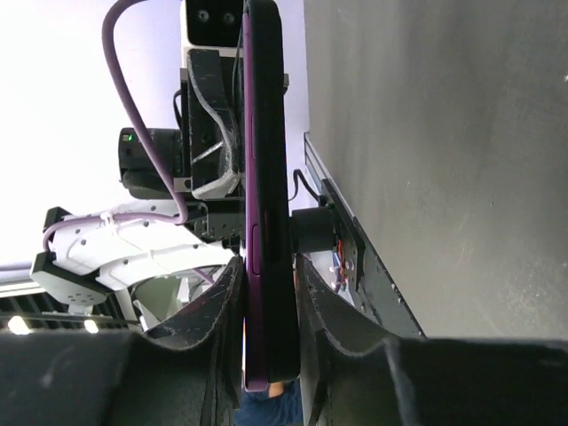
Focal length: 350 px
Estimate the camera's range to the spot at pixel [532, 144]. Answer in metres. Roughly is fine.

0.14m

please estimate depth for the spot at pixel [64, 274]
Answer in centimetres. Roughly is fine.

42cm

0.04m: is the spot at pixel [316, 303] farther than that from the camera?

yes

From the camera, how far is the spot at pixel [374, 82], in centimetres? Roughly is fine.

30cm

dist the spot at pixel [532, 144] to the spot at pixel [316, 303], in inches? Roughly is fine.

4in

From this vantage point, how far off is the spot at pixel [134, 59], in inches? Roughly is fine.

25in

